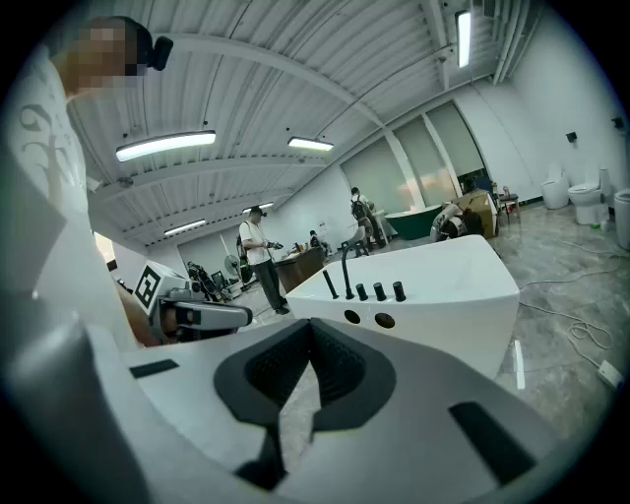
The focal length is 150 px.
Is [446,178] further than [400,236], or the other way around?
[400,236]

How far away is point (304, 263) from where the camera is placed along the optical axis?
2308 mm

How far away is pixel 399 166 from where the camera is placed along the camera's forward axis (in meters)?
3.119

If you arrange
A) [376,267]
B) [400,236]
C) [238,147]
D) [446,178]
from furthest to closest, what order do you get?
[400,236], [446,178], [238,147], [376,267]

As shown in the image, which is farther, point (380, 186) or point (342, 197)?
point (342, 197)

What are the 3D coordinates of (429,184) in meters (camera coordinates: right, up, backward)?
(2.694, 1.527, -2.828)

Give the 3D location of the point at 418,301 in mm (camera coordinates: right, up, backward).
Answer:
(438, -223, -536)

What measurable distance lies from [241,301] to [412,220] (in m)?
4.761

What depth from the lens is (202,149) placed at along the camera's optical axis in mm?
1733

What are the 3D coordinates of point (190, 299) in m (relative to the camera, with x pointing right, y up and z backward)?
(-0.201, -0.081, -0.190)

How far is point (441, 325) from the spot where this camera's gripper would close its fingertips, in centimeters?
71.6

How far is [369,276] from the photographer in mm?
1000

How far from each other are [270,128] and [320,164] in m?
2.158

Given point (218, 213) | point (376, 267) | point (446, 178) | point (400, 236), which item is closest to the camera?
point (376, 267)

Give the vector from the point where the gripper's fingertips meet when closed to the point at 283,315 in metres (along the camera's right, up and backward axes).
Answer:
(-0.500, -0.985, -2.069)

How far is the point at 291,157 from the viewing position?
3.315m

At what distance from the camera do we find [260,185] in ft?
13.618

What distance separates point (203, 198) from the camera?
3183 mm

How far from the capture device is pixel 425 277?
2.202ft

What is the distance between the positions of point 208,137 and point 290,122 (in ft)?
4.846

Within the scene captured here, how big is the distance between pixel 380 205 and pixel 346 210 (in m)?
1.053

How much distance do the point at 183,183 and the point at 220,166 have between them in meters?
0.938

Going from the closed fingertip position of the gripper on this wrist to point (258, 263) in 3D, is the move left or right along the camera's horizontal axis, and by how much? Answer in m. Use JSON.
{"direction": "left", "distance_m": 0.831}

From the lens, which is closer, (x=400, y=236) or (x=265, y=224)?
(x=400, y=236)

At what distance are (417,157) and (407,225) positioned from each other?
68.36 inches

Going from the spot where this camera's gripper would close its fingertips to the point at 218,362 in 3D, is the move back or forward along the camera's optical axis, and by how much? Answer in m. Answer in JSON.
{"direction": "back", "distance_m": 0.062}

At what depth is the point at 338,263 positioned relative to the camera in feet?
5.396
